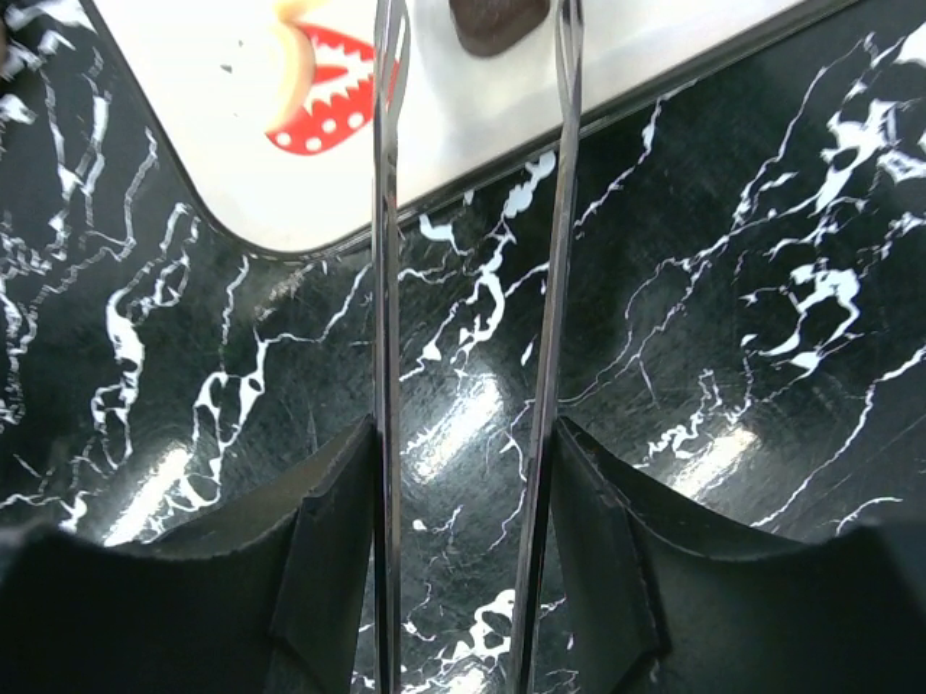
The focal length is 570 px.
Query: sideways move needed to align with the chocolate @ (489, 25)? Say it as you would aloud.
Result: One centimetre to the right
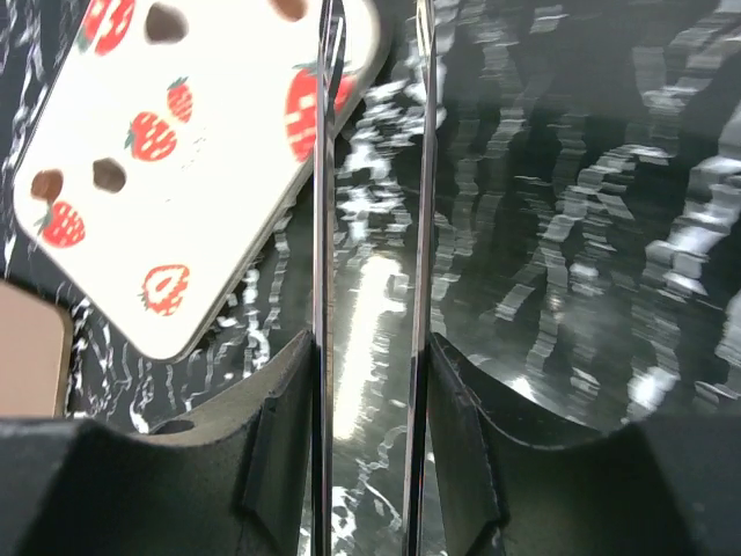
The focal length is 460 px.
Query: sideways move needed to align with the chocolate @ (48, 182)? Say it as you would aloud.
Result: Thirty-one centimetres to the left
